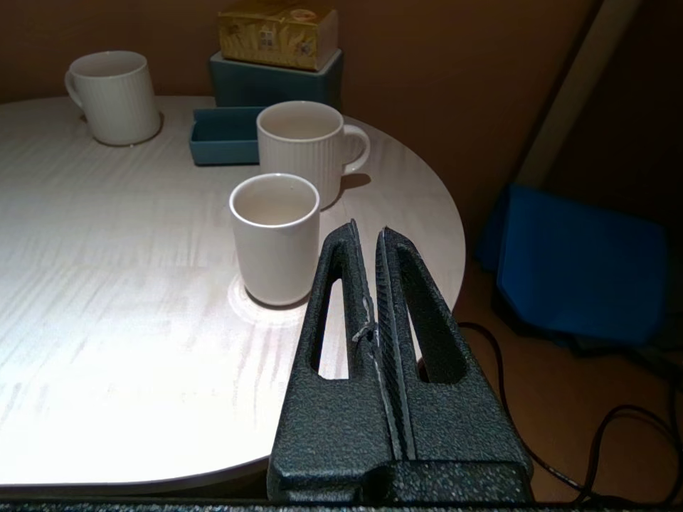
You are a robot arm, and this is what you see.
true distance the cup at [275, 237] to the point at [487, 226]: 23.3 inches
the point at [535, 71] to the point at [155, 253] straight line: 24.7 inches
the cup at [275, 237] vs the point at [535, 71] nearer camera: the cup at [275, 237]
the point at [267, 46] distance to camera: 22.6 inches
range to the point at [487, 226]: 32.7 inches
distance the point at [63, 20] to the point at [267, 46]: 12.9 inches
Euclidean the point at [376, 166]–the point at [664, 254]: 19.9 inches
